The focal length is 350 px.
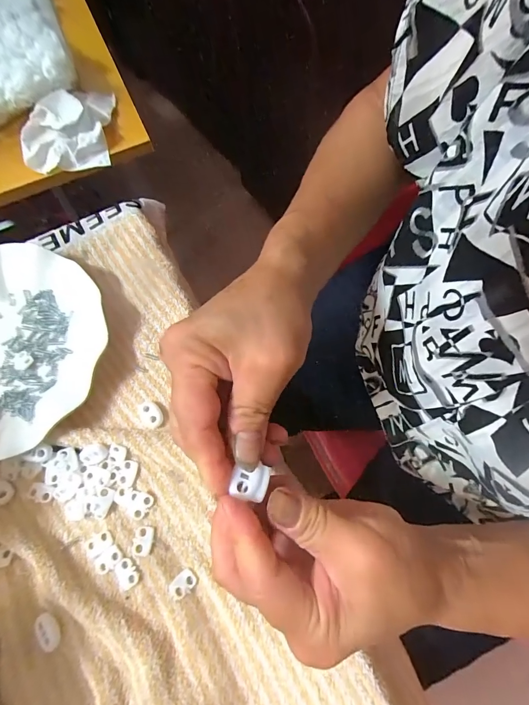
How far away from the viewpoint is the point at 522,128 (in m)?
0.16

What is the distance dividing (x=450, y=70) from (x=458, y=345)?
0.510 feet

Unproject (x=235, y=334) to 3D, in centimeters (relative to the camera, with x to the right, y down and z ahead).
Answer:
(-1.3, -0.8, 16.1)

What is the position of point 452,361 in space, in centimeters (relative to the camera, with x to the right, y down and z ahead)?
(11.0, 0.5, 20.5)

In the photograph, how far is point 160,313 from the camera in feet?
1.02

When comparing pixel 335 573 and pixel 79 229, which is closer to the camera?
pixel 335 573

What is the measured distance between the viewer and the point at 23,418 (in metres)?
0.27

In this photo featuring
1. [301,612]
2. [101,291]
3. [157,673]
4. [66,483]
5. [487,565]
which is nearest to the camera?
[301,612]

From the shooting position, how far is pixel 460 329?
191mm

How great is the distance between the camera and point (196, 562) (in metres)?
0.24

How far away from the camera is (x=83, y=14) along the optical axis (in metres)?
0.49

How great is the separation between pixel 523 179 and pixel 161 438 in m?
0.26

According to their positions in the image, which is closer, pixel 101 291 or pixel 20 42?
pixel 101 291

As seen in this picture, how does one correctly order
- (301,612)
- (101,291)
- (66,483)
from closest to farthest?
(301,612) → (66,483) → (101,291)

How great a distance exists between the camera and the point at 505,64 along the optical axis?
6.63 inches

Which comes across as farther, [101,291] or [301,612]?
[101,291]

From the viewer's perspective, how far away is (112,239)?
13.36 inches

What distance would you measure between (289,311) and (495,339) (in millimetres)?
108

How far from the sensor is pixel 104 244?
338 millimetres

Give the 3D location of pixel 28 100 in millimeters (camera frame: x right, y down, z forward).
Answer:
(-259, -276, 384)

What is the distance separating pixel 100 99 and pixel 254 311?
401 mm

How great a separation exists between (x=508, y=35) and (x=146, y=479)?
0.33 metres

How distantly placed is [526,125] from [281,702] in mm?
343
